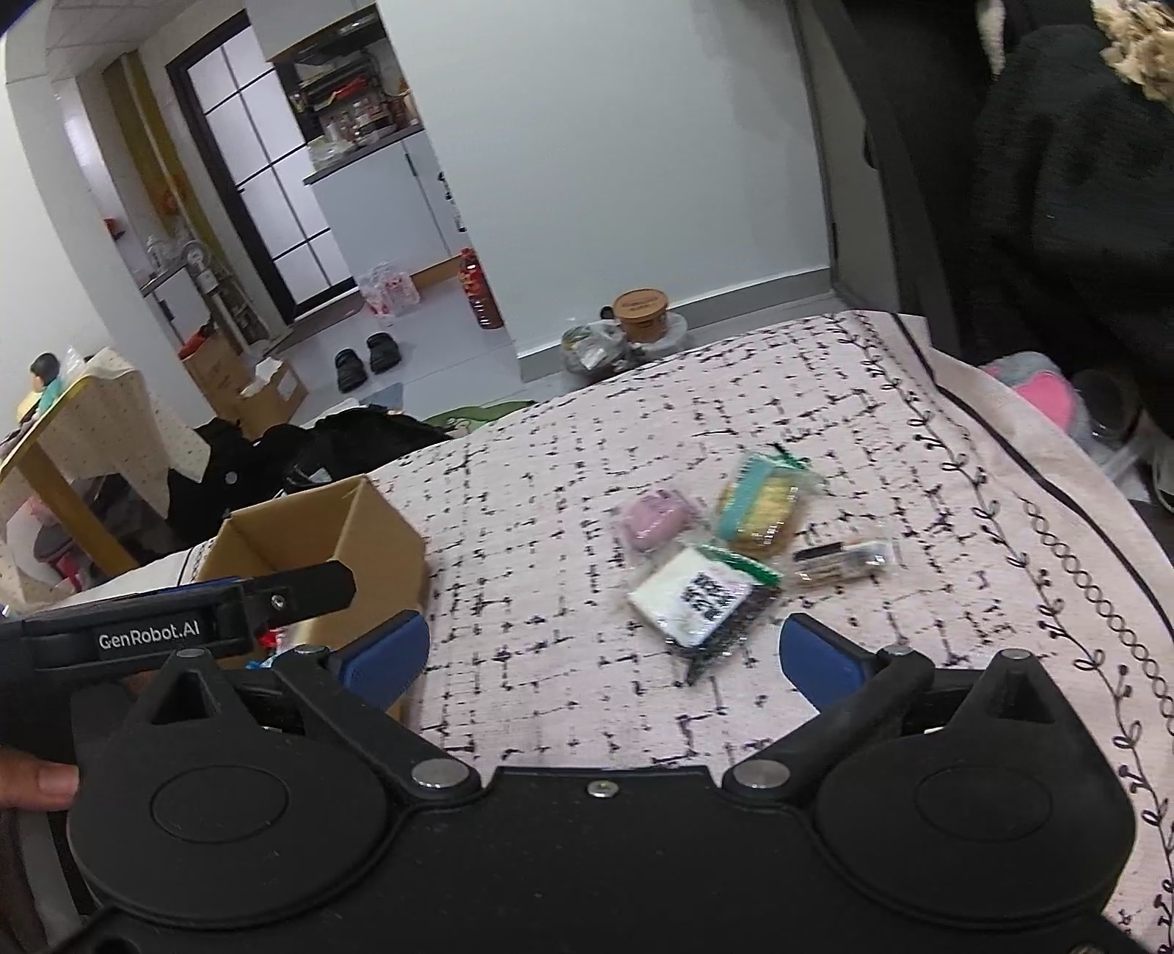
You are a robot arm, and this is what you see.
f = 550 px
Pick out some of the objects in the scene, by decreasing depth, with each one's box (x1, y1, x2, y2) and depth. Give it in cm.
1. clear plastic bag: [356, 270, 395, 325], 221.7 cm
2. clear plastic bag: [374, 263, 421, 316], 218.3 cm
3. black slipper: [367, 332, 402, 374], 181.1 cm
4. black slipper: [335, 349, 368, 393], 179.3 cm
5. cardboard box: [238, 359, 307, 440], 172.1 cm
6. red bottle: [460, 247, 504, 329], 166.6 cm
7. cardboard box: [183, 333, 252, 422], 162.7 cm
8. clear plastic bag: [561, 321, 631, 380], 126.1 cm
9. brown round container: [613, 289, 669, 343], 125.3 cm
10. pink packaged item: [620, 488, 697, 553], 33.3 cm
11. cardboard box: [198, 476, 429, 649], 31.0 cm
12. small clear plastic package: [714, 448, 823, 558], 30.3 cm
13. small clear plastic package: [629, 545, 781, 686], 27.7 cm
14. pink gray plush slipper: [982, 352, 1093, 448], 26.7 cm
15. small clear plastic package: [784, 528, 897, 589], 25.5 cm

